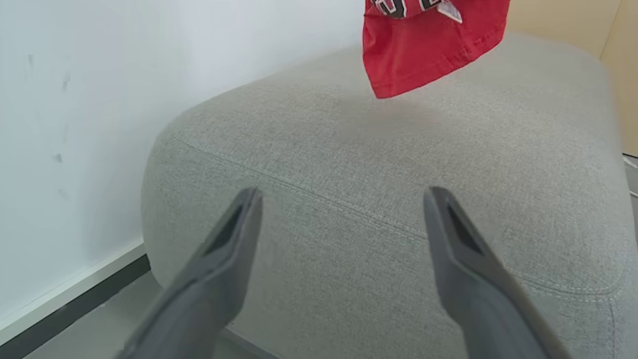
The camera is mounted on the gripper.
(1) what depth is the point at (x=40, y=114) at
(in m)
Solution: 0.494
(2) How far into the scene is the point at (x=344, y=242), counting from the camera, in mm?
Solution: 387
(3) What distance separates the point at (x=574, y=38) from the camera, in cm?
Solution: 135.5
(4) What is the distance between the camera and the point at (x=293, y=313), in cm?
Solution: 43.1
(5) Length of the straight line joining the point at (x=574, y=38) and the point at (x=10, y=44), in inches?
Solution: 61.5
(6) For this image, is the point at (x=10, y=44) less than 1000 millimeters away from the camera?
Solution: yep
